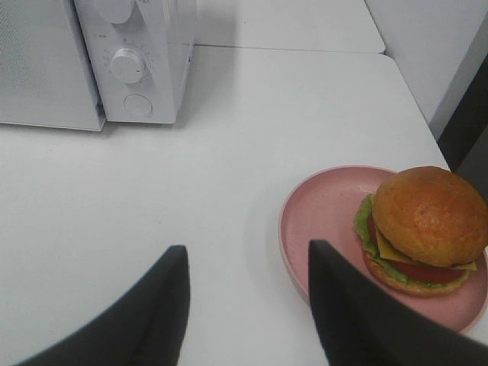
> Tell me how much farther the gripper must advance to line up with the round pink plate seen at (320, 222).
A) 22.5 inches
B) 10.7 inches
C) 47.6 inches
B) 10.7 inches
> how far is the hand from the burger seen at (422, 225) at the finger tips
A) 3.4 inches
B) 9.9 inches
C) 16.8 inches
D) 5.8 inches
B) 9.9 inches
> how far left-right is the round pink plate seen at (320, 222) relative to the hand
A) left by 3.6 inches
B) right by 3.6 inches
B) right by 3.6 inches
